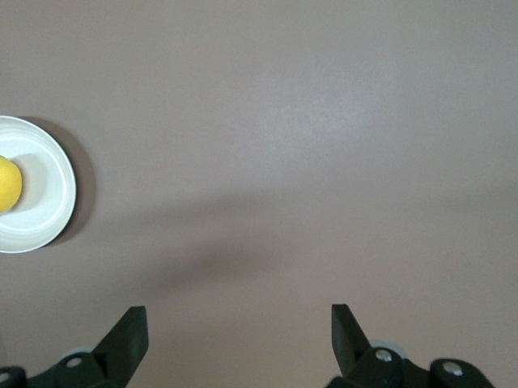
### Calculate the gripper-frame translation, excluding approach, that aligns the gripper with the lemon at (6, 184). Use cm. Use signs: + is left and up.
[34.1, 4.3]

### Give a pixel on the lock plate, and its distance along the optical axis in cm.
Lock plate not visible.

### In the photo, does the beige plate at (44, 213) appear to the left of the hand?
Yes.

